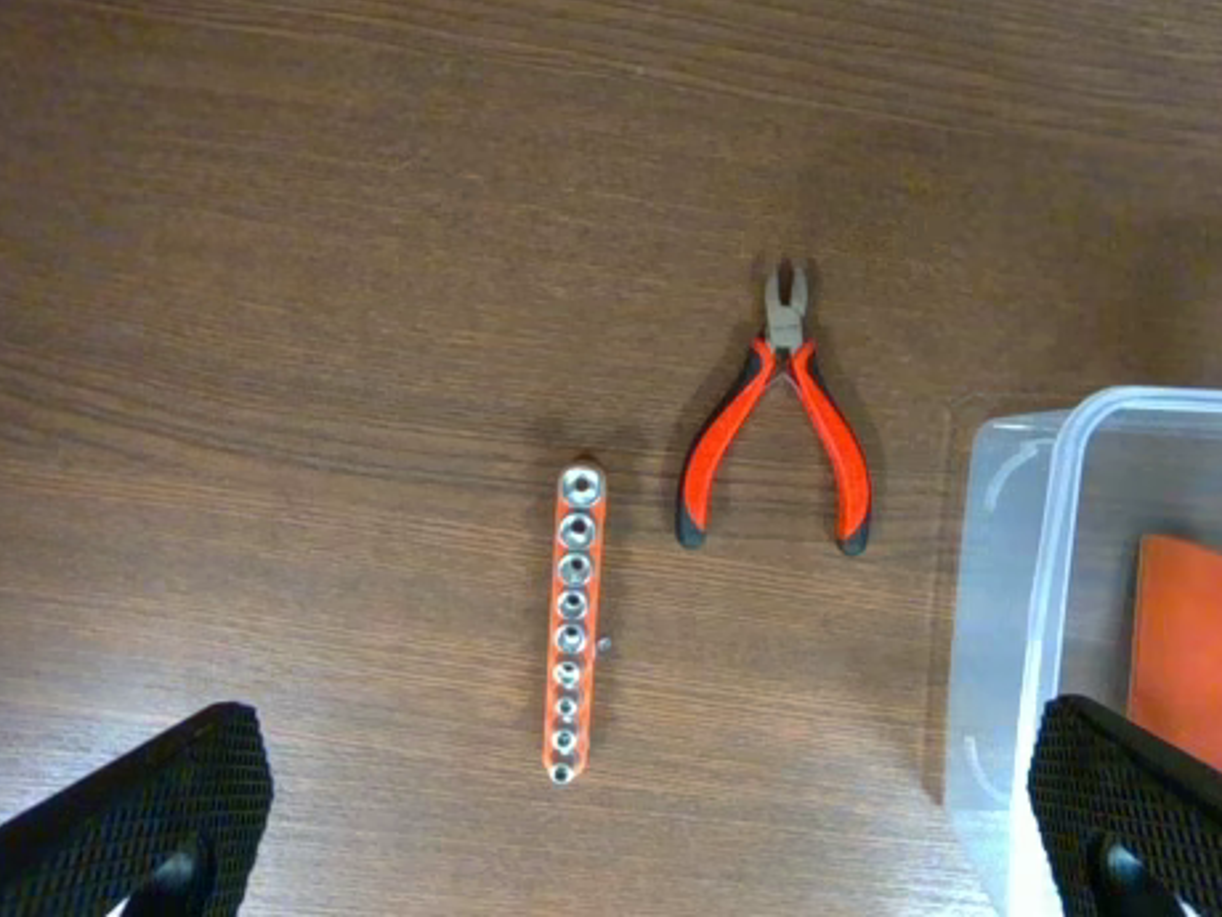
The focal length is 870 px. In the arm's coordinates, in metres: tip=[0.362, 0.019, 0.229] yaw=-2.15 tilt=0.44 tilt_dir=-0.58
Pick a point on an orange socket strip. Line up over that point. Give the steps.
Orange socket strip: at (580, 514)
Where the gripper would land: (651, 516)
Gap right in the image ≈ -0.025 m
Gap up in the image ≈ 0.002 m
Image right, in the arm's axes = (cos(yaw), sin(yaw)) = (cos(-2.15), sin(-2.15)) = (-0.547, -0.837)
Image up, in the arm's axes = (-sin(yaw), cos(yaw)) = (0.837, -0.547)
Move = gap right × image right + gap up × image up = -0.025 × (-0.547, -0.837) + 0.002 × (0.837, -0.547) = (0.015, 0.020) m
New position = tip + move = (0.362, 0.019) + (0.015, 0.020) = (0.377, 0.039) m
Distance to move = √(0.015² + 0.020²) = 0.025 m
Lined up before the move (within 0.02 m)? 0.025 ≥ 0.02, so no
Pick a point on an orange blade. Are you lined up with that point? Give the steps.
Orange blade: at (1218, 612)
Where the gripper would land: (651, 516)
Gap right in the image ≈ 0.218 m
Gap up in the image ≈ -0.034 m
Image right, in the arm's axes = (cos(yaw), sin(yaw)) = (cos(-2.15), sin(-2.15)) = (-0.547, -0.837)
Image up, in the arm's axes = (-sin(yaw), cos(yaw)) = (0.837, -0.547)
Move = gap right × image right + gap up × image up = 0.218 × (-0.547, -0.837) + (-0.034) × (0.837, -0.547) = (-0.148, -0.164) m
New position = tip + move = (0.362, 0.019) + (-0.148, -0.164) = (0.214, -0.145) m
Distance to move = √((-0.148)² + (-0.164)²) = 0.221 m
Lined up (within 0.02 m)? 0.221 ≥ 0.02, so no
